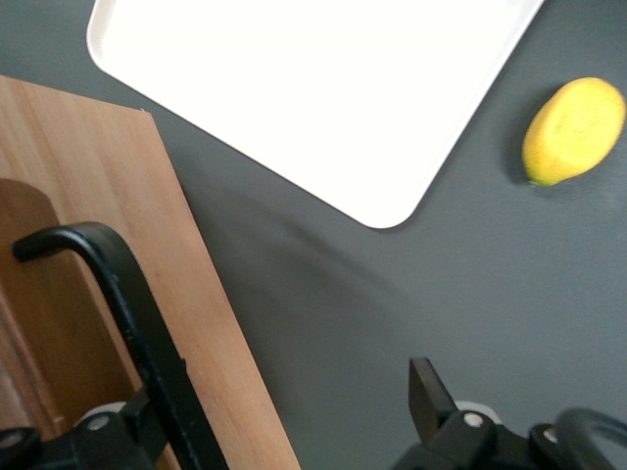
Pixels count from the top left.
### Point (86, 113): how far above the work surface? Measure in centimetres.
19.2 centimetres

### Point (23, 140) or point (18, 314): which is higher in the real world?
Point (18, 314)

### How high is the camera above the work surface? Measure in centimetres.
36.6 centimetres

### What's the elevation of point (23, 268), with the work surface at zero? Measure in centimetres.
27.1 centimetres

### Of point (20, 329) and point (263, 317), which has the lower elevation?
Point (263, 317)

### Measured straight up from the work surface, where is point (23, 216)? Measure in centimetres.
25.8 centimetres

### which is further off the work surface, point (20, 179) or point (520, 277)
Point (20, 179)

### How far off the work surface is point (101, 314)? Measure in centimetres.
24.9 centimetres

